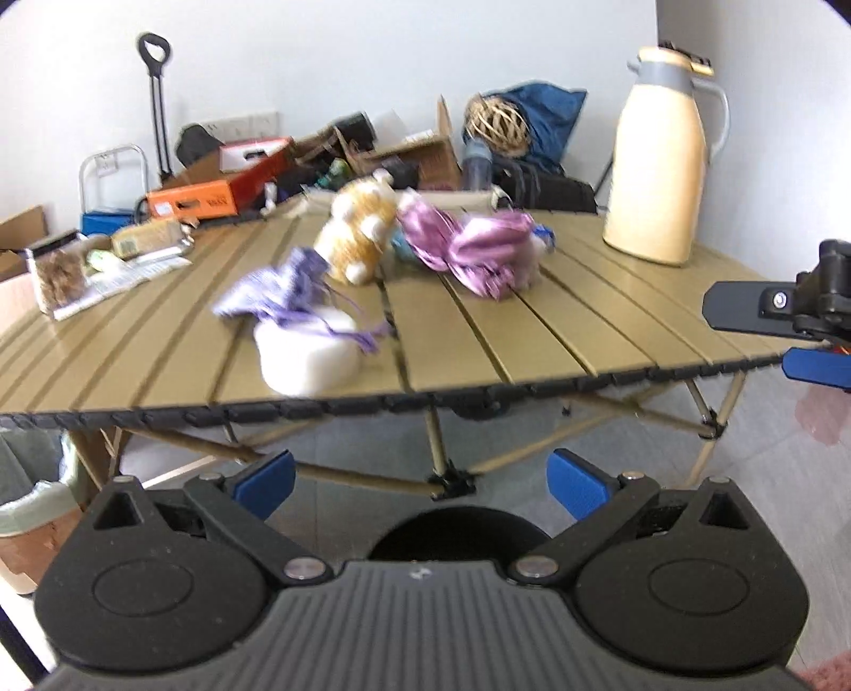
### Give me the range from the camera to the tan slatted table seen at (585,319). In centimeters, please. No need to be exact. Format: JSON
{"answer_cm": 32}

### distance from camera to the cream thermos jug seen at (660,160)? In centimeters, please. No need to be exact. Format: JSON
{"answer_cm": 41}

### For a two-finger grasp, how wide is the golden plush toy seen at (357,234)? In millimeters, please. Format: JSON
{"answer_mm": 56}

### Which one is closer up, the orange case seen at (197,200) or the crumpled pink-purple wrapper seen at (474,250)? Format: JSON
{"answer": "crumpled pink-purple wrapper"}

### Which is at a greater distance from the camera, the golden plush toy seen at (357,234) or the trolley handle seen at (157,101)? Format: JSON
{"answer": "trolley handle"}

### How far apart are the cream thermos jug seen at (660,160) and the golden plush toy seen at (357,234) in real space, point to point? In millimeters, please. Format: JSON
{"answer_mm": 411}

